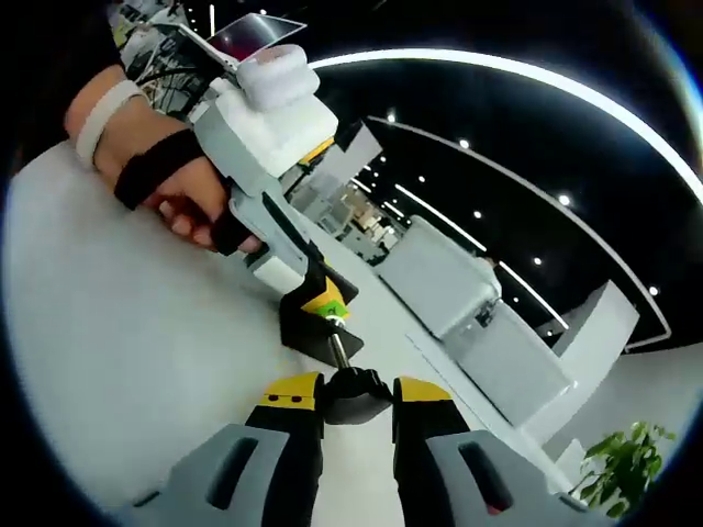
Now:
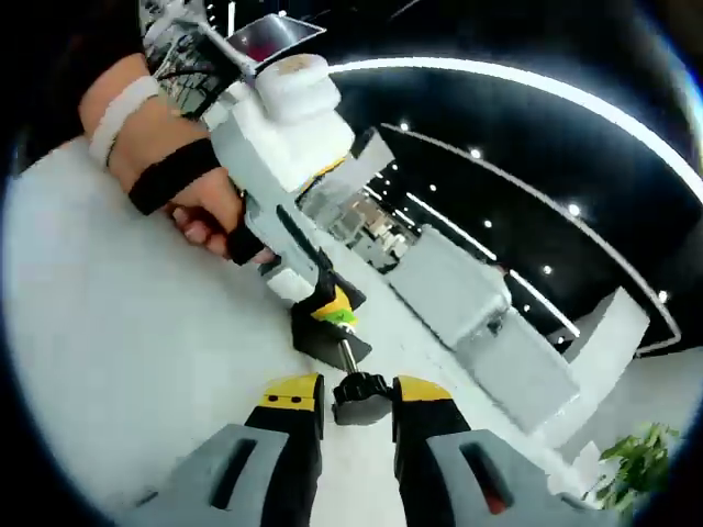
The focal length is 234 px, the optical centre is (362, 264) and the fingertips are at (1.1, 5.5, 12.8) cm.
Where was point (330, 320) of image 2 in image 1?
[320, 313]
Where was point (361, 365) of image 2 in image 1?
[353, 360]
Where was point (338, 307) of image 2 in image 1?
[330, 300]
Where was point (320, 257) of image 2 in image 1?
[309, 248]
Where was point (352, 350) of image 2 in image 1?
[343, 345]
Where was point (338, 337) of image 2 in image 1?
[329, 331]
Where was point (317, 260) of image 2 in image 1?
[307, 250]
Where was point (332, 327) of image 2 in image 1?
[321, 320]
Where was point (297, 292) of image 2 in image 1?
[285, 283]
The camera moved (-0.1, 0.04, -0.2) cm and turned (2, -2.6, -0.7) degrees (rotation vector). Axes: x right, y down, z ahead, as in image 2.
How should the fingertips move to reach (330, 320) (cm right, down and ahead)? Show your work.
Match in image 1: (320, 313)
Lens distortion: small
Without the rotation = (320, 313) rotated by (-2, 2.6, 0.7) degrees = (330, 321)
Shift in y = 321 - 320 = 1 px, too small to triangulate
Depth by eye: about 17.3 cm
Right of the camera = (x - centre x) * depth / focal length = (330 - 362) * 17.3 / 234 = -2.4 cm
Down from the camera = (y - centre y) * depth / focal length = (320 - 264) * 17.3 / 234 = 4.1 cm
From the fingertips = (right, down, depth) - fingertips = (-2.4, 4.1, 17.3) - (1.1, 5.5, 12.8) = (-3.5, -1.4, 4.5) cm
Would closing now pinch that exact spot? no
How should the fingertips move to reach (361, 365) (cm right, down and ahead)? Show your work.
Match in image 1: (353, 360)
Lens distortion: small
Without the rotation = (353, 360) rotated by (-2, 2.6, 0.7) degrees = (362, 370)
Shift in y = 370 - 365 = 5 px, too small to triangulate
Depth by eye: about 21.4 cm
Right of the camera: about 0.0 cm
Down from the camera: about 9.8 cm
From the fingertips = (right, down, depth) - fingertips = (0.0, 9.8, 21.4) - (1.1, 5.5, 12.8) = (-1.1, 4.3, 8.6) cm
Would closing now pinch that exact spot? no
